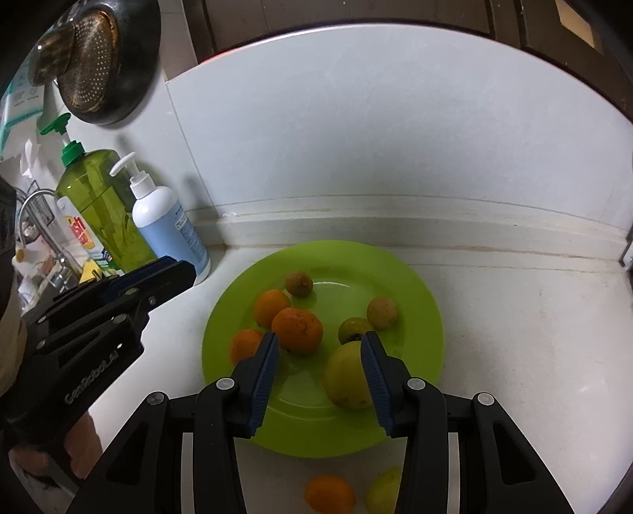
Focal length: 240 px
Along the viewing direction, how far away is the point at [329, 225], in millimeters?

Looks like 283 mm.

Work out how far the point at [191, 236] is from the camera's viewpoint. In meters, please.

Roughly 0.263 m.

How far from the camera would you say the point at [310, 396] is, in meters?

Approximately 0.181 m.

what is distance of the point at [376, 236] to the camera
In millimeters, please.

About 282 mm from the camera.

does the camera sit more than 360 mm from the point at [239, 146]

Nope

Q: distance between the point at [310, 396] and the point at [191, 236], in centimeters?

Estimated: 22.2 cm.

